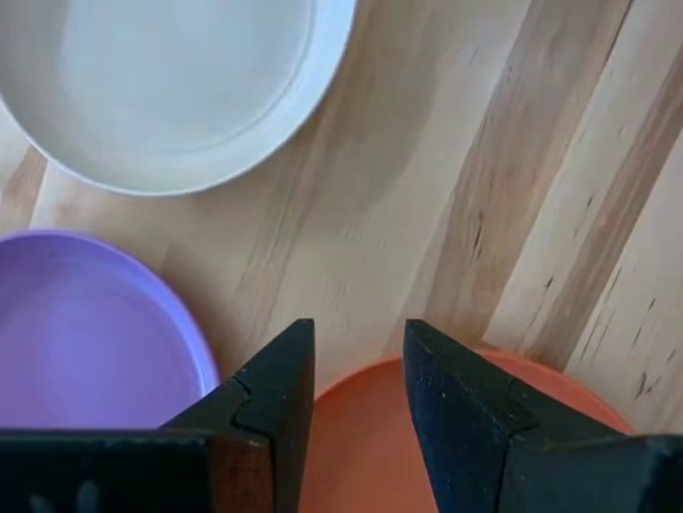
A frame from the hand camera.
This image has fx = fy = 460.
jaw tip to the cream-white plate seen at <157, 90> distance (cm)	20.9
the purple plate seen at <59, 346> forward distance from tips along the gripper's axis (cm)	14.5
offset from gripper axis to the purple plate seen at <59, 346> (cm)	17.0 left, then 8.8 down
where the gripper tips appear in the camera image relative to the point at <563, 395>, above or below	above
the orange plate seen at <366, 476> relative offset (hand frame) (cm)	1.3 right, then 14.3 down, then 10.1 forward
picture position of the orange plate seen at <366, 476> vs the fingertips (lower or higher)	lower
